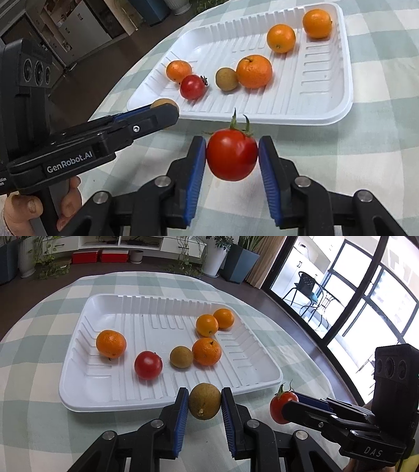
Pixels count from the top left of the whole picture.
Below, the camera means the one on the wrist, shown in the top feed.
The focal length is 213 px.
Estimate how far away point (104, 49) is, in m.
2.831
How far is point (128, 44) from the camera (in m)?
2.265
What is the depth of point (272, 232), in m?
0.112
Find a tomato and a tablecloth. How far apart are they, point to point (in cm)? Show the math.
Tomato: at (231, 154), depth: about 10.6 cm
Tablecloth: at (403, 125), depth: about 11.5 cm
Gap in the image plane: about 12.5 cm
Depth gap = 11.5 - 10.6 = 0.9 cm
Straight-line distance = sqrt(gap in the image plane^2 + depth gap^2) = sqrt(12.5^2 + 0.9^2) = 12.5 cm
